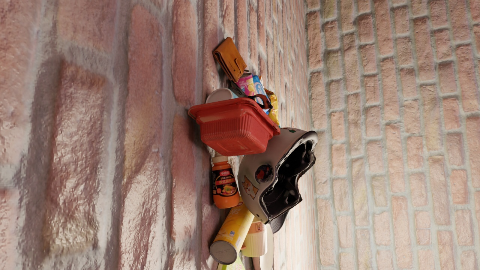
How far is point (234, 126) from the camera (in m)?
0.735
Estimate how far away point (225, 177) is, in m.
0.827
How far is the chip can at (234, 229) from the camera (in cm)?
90.1
